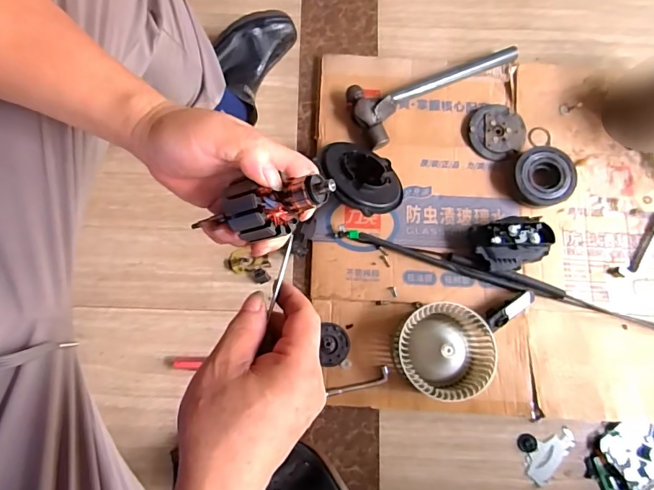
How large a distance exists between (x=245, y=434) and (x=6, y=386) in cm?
24.4

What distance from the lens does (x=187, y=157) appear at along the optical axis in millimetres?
273

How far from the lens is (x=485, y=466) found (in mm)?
725

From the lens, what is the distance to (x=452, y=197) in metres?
0.781

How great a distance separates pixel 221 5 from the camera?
820 millimetres

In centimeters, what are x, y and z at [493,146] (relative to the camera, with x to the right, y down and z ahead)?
(29.7, -17.9, 79.3)

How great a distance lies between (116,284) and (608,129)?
0.934 meters

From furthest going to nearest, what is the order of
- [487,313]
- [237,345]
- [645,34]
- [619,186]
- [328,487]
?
[645,34] → [619,186] → [487,313] → [328,487] → [237,345]

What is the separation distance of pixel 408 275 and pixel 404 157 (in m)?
0.214

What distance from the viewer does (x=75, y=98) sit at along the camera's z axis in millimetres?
275

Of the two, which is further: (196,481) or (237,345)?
(237,345)

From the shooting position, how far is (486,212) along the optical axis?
0.782m

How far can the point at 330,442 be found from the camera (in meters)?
0.707

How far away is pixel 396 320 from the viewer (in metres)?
0.730

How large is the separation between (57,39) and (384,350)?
0.615m

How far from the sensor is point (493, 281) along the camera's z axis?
0.749m

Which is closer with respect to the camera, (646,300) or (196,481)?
(196,481)

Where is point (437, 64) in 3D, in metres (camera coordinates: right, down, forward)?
(0.209, -0.347, 0.826)

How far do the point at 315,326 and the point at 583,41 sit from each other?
89.9 cm

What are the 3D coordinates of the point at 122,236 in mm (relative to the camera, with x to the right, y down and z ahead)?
(-370, -16, 735)

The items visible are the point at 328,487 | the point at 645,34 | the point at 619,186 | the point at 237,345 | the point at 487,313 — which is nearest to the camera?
the point at 237,345

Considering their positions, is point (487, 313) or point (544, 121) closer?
point (487, 313)

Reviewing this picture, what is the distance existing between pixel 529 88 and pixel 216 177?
0.722m
